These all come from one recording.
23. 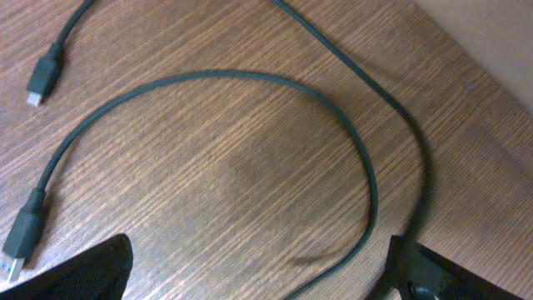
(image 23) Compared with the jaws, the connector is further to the left in the image.
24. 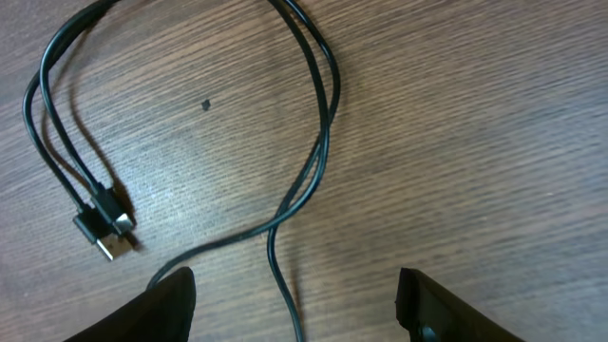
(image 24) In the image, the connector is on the left.
